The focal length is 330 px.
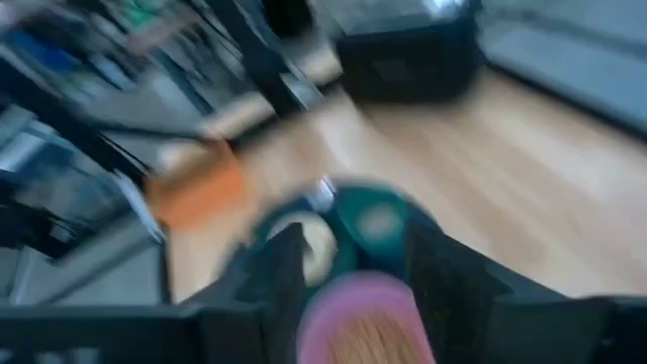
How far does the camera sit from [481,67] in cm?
62.4

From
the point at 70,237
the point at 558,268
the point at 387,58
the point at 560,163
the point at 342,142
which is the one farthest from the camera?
the point at 70,237

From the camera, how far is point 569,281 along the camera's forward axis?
1.212 feet

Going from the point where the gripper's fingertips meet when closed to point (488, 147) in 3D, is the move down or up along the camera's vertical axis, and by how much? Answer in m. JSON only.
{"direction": "up", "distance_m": 0.072}

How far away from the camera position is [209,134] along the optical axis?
28.96 inches

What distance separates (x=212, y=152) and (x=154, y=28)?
4.811 ft

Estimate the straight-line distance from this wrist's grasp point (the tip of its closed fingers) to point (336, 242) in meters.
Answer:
0.401

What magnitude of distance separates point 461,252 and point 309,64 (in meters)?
0.852

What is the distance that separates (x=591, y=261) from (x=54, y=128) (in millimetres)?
843

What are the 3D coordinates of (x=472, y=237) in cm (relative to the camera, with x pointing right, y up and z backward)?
(20.2, -7.5, -43.9)

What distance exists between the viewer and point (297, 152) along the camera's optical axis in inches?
26.74

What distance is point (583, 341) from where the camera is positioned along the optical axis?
42mm

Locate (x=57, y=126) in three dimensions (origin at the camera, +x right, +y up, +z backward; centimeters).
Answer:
(-48.0, 9.8, -58.9)

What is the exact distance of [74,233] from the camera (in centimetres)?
77.6

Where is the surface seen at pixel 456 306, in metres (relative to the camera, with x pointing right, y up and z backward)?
(0.030, -0.028, -0.073)

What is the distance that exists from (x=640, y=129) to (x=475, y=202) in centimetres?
23.3

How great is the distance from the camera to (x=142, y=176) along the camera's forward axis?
0.719 meters

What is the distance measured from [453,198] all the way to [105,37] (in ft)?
7.214

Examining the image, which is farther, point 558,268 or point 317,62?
point 317,62

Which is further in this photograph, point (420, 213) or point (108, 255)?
point (108, 255)

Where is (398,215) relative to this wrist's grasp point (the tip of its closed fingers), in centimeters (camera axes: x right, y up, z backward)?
(8.3, -2.4, -29.5)

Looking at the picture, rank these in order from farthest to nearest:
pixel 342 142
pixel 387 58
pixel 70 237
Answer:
pixel 70 237 → pixel 342 142 → pixel 387 58

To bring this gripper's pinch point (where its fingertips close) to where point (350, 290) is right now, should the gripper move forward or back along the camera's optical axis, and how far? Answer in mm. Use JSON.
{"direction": "forward", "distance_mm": 294}

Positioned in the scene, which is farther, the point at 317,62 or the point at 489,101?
the point at 317,62

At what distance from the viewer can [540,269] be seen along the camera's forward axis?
38.7 cm

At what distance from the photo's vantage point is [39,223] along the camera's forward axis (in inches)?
28.44

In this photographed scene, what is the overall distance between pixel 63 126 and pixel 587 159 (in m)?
0.854
